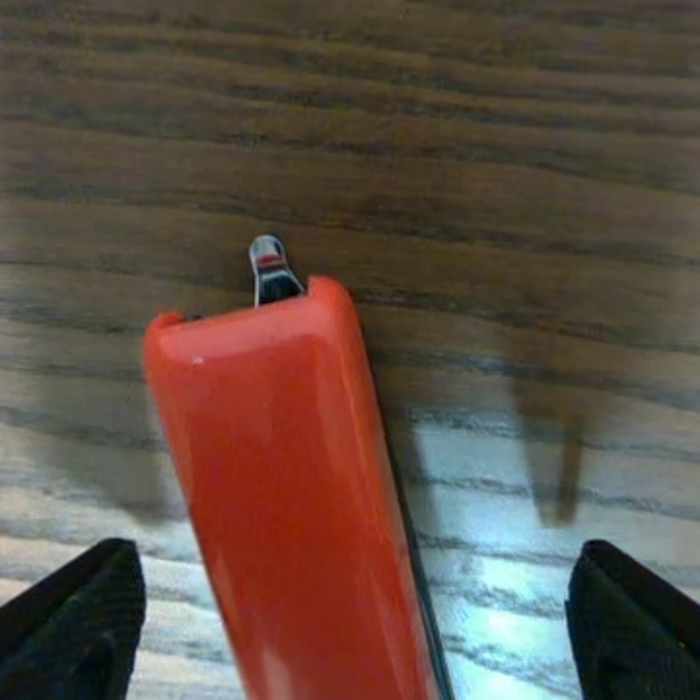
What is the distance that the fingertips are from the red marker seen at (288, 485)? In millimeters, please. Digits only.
30
